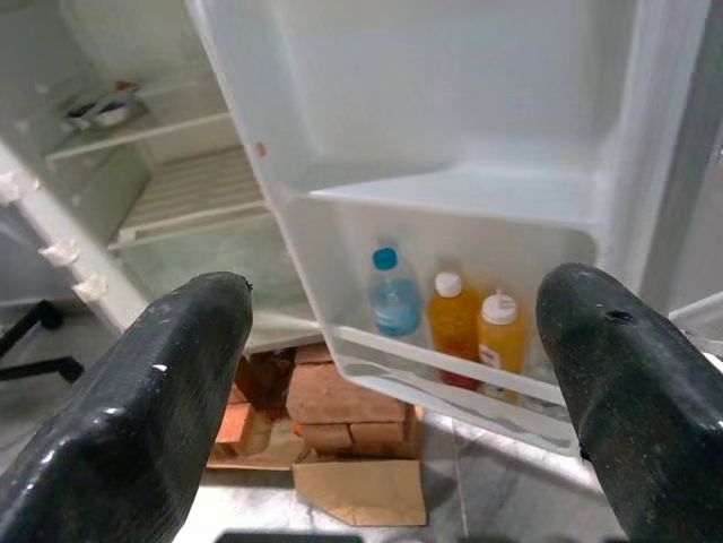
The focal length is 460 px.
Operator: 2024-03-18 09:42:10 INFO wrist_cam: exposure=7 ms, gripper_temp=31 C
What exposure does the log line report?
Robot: The log line reports an exposure of 7 ms.
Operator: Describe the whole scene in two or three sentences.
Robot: A white refrigerator stands with its door open, and bottles sit in the lower door rack. Reddish bricks and pieces of cardboard lie on the pale floor below. Two dark gripper fingers reach in from the left and right sides of the view.
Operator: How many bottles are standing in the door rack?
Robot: Three bottles
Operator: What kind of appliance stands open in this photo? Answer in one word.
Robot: Refrigerator
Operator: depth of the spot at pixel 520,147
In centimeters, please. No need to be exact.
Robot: 37
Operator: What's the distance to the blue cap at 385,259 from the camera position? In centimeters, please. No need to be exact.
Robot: 56
